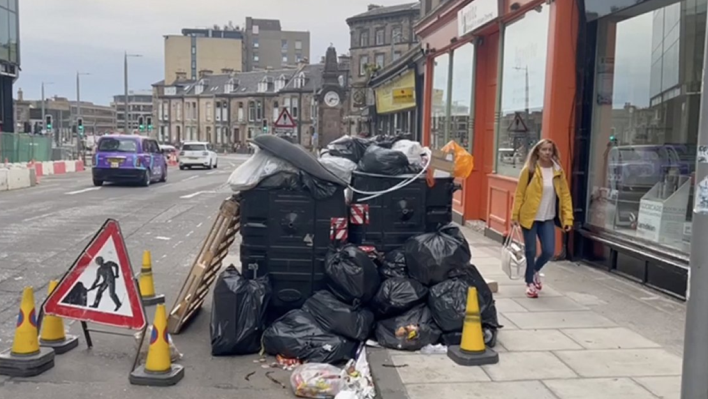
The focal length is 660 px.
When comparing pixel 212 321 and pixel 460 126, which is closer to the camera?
pixel 212 321

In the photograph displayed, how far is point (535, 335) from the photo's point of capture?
5857 millimetres

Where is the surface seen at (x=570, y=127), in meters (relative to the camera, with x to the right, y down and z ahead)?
(2.92, -0.96, 9.01)

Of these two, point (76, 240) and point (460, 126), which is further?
point (460, 126)

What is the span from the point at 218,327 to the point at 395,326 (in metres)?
1.46

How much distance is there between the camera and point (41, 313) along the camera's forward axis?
17.2 feet

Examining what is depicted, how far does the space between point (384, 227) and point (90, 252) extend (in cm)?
249

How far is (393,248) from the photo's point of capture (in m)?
6.01

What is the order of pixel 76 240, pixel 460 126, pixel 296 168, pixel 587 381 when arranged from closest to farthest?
pixel 587 381 → pixel 296 168 → pixel 76 240 → pixel 460 126

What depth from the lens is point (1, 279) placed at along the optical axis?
26.8 ft

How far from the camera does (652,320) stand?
632cm

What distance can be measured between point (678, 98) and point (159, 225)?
1007cm

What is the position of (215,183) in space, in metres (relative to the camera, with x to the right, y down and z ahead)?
(-5.68, -0.65, 27.08)

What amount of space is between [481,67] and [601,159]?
177 inches

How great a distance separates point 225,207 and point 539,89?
552 centimetres

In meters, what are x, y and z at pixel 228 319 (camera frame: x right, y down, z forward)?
(-1.03, 0.98, 5.42)

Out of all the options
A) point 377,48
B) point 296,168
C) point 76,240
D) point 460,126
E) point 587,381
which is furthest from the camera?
point 377,48

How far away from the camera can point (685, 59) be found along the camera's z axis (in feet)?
25.2

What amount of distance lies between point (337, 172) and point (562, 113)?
417 cm

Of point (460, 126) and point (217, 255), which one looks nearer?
point (217, 255)

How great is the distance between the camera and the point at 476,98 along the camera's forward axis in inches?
510

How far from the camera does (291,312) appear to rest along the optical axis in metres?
5.51

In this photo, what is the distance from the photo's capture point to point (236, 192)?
615cm
